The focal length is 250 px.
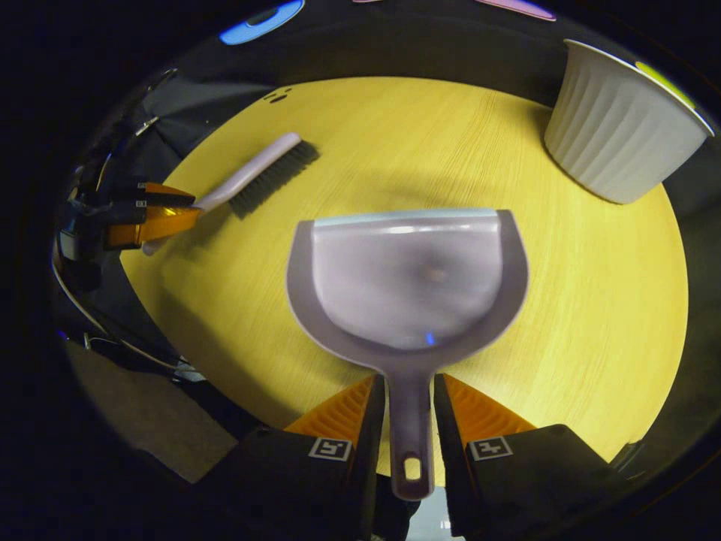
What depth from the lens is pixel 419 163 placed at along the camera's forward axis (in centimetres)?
24.7

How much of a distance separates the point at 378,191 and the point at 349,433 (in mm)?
241

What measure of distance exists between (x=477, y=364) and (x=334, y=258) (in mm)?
157

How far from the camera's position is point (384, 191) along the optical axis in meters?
0.244

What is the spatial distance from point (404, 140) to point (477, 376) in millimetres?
314

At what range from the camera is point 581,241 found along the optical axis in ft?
0.573

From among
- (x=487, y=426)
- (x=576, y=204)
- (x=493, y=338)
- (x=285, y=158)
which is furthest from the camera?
(x=285, y=158)

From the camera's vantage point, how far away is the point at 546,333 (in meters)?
0.162

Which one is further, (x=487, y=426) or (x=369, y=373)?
(x=369, y=373)

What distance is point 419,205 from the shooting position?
228 millimetres

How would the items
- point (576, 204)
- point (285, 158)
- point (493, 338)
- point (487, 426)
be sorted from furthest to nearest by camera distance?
point (285, 158)
point (576, 204)
point (493, 338)
point (487, 426)

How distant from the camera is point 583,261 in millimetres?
169

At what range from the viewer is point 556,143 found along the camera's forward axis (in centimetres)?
18.3

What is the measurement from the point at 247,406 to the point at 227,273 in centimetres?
17.3

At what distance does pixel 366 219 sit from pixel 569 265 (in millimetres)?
207

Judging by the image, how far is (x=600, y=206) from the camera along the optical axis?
17.6cm

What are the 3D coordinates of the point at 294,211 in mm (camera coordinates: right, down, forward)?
(-78, -76, 262)

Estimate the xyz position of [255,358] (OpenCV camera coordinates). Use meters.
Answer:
(-0.114, 0.100, 0.220)

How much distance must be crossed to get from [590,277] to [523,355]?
12.3cm

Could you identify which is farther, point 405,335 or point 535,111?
point 535,111

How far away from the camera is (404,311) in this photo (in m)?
0.179

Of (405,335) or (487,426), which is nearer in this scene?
(487,426)

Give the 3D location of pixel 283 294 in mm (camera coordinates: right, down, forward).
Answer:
(-79, 26, 234)
